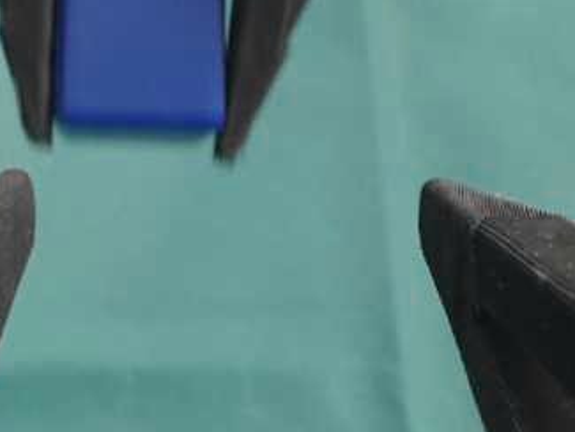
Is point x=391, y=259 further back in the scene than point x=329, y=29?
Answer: no
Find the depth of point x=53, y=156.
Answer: approx. 0.510 meters
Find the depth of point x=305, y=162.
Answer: approx. 0.519 meters
